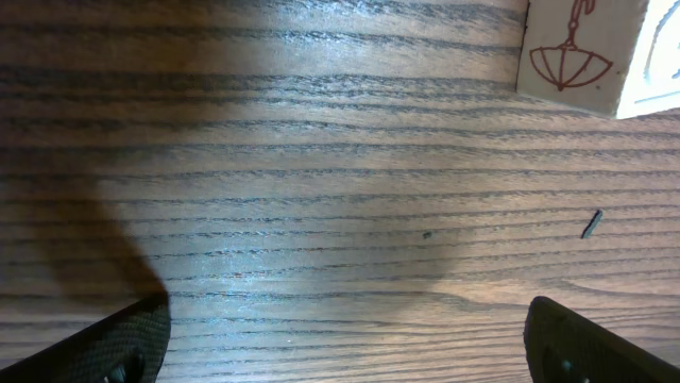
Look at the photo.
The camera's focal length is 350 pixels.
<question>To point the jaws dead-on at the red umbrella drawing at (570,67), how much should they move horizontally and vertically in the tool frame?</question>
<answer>right: 0.055 meters; up: 0.063 meters</answer>
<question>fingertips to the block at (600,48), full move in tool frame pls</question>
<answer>right: 0.057 meters; up: 0.068 meters; forward: 0.009 meters</answer>
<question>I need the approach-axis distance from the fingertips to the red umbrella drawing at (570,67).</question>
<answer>~0.015 meters</answer>
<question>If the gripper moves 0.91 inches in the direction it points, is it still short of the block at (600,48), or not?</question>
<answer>no</answer>
